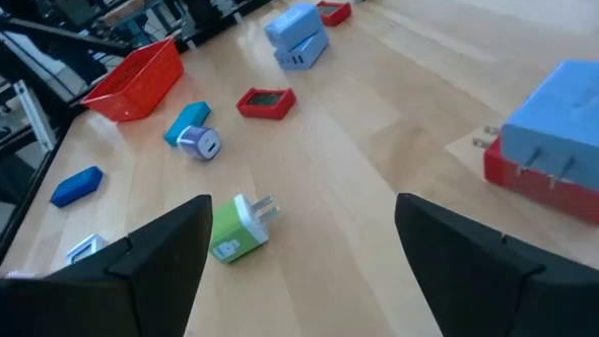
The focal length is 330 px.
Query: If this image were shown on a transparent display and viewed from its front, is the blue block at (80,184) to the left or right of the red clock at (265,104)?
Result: left
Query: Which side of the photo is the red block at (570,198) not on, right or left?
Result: left
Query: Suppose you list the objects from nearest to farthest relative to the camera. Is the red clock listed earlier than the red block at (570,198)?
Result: no
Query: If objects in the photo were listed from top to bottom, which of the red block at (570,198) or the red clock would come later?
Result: the red block
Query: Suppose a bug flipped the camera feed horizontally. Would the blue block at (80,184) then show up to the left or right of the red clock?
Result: right
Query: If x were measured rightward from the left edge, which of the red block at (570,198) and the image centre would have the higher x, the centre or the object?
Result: the object
